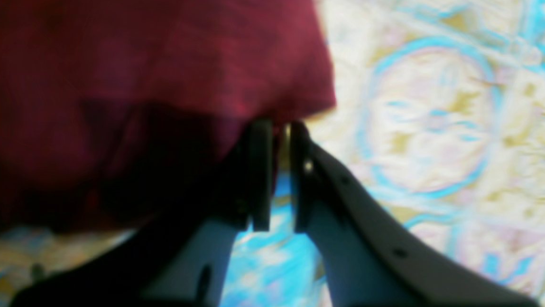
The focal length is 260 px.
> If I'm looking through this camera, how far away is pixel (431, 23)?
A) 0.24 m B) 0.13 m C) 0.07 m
B
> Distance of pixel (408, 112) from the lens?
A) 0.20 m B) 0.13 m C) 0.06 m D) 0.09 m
B
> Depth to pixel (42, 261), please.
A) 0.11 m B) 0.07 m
A
